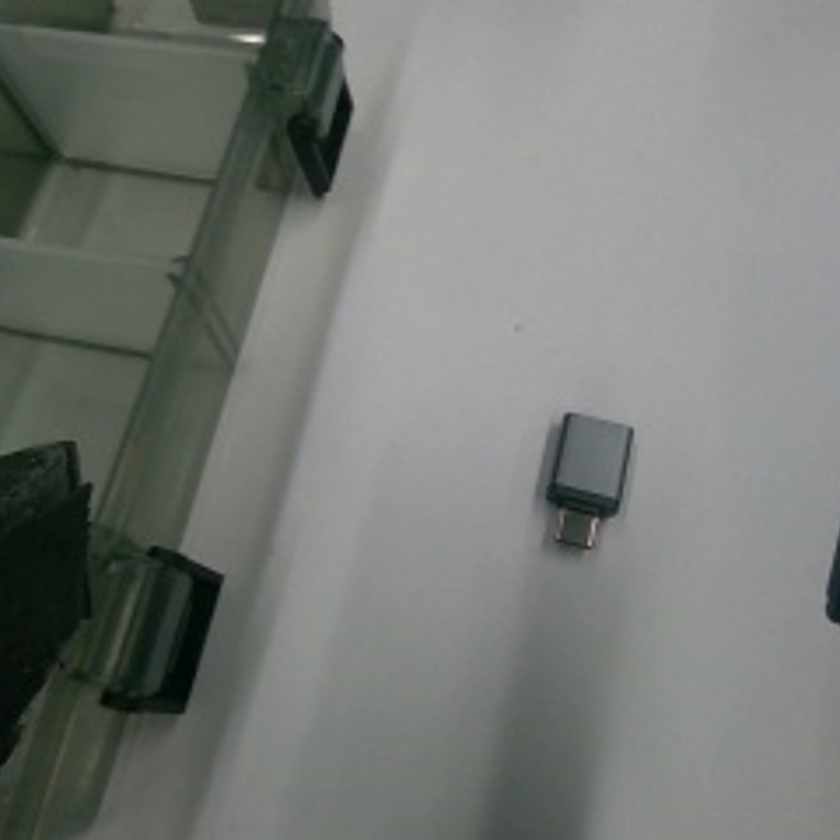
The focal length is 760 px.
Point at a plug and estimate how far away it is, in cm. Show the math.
Location: (586, 488)
Endpoints: (573, 543), (601, 420)
Size in the image = sqrt((601 - 573)**2 + (543 - 420)**2) = 126 px
True size ~ 2.6 cm
Depth = focal length * true size / size in the image = 760 * 2.6 / 126 = 15.7 cm
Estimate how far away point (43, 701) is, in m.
0.113
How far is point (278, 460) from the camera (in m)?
0.165
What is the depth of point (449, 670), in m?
0.148
